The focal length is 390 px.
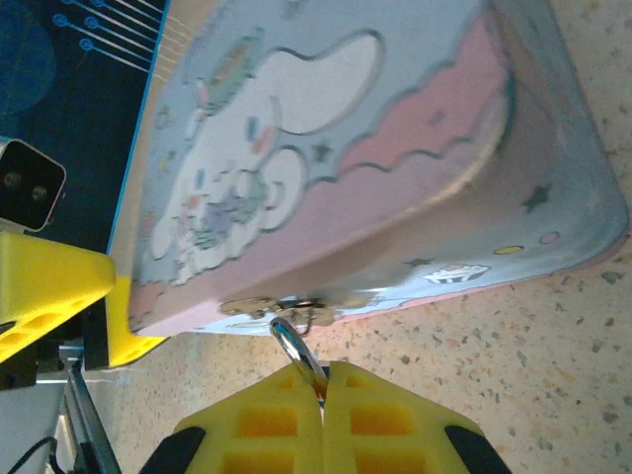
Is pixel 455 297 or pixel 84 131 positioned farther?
pixel 84 131

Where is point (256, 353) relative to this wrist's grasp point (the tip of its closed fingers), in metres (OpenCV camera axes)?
(-0.036, 0.029, 0.128)

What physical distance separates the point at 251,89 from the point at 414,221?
0.07 m

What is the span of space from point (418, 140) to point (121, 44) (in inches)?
29.23

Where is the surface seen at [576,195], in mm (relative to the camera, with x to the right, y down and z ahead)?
(49, -9, 73)

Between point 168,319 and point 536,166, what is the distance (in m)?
0.12

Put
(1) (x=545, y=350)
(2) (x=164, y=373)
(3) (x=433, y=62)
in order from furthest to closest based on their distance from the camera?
(2) (x=164, y=373) > (1) (x=545, y=350) > (3) (x=433, y=62)

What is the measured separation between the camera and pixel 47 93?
1.905ft

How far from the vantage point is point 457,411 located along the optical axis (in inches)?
4.89

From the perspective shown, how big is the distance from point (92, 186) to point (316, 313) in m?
0.63

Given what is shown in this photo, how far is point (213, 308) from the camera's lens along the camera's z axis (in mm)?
116

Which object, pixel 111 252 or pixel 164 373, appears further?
pixel 111 252

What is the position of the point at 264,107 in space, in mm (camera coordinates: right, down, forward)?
(-15, -37, 107)

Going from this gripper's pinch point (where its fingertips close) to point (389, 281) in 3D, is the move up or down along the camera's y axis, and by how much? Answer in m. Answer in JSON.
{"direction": "up", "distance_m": 0.024}

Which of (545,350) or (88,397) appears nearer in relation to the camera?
(545,350)

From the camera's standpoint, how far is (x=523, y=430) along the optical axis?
0.11 meters

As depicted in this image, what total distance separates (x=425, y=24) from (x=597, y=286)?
8.3 cm

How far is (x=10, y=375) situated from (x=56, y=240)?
490 mm

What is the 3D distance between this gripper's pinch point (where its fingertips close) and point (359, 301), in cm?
3.5

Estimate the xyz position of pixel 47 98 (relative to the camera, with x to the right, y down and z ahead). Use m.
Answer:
(-0.410, -0.217, 0.581)

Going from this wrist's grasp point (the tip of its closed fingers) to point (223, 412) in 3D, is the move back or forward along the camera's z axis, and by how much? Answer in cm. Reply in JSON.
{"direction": "back", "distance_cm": 2.4}

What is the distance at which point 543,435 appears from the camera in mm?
105

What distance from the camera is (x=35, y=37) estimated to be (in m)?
0.57

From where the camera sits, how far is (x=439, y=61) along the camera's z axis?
0.06 meters

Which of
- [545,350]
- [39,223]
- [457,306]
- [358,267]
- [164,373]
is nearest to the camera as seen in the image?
[358,267]

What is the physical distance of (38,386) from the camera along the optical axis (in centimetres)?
62.7

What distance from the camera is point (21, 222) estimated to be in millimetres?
215
